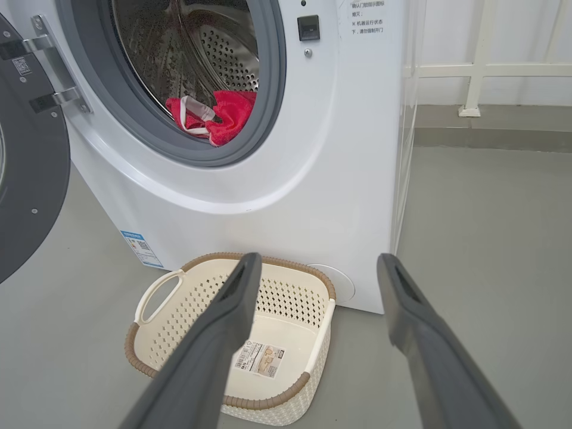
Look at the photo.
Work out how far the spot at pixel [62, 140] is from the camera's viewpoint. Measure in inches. 19.6
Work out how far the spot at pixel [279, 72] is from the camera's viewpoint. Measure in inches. 14.1
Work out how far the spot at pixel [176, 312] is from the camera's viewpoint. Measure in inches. 20.8
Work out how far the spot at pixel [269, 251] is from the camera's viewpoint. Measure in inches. 21.1
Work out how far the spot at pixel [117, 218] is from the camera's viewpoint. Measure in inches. 26.7
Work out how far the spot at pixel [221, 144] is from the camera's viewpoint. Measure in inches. 20.5
